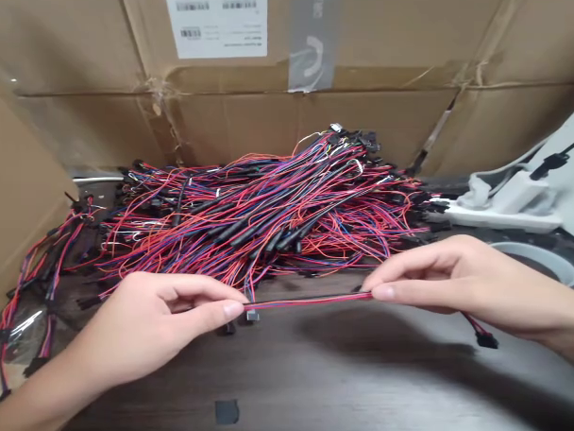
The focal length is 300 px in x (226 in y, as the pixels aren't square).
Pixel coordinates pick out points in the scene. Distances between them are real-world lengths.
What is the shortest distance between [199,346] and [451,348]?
0.222 meters

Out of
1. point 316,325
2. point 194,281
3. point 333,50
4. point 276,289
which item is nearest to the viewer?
point 194,281

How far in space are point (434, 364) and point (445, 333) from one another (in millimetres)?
40

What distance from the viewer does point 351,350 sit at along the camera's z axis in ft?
0.819

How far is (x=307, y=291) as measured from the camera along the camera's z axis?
307 mm

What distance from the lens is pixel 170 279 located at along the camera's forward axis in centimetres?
17.0

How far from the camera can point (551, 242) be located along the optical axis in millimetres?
369

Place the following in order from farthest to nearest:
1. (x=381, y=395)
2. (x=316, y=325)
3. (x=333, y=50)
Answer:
(x=333, y=50) → (x=316, y=325) → (x=381, y=395)

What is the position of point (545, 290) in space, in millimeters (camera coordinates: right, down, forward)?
(140, 56, 176)

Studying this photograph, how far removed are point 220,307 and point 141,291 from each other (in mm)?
52

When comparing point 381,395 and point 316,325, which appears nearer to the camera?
point 381,395

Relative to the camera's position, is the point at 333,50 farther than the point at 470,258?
Yes

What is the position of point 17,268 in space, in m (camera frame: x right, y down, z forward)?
(-0.303, 0.077, 0.291)

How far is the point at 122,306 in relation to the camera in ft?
0.497

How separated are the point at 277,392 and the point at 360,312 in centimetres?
12.4

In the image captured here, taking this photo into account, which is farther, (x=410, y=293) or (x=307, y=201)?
(x=307, y=201)

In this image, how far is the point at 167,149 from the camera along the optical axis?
46.2 centimetres

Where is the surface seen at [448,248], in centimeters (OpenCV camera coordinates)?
(10.4, 3.0, 20.6)

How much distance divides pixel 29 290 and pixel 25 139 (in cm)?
24.5

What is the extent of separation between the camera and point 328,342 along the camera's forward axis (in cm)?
25.5

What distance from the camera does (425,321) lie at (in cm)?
28.2

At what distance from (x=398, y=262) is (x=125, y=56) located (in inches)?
16.46

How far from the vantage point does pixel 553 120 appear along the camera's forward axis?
1.528ft
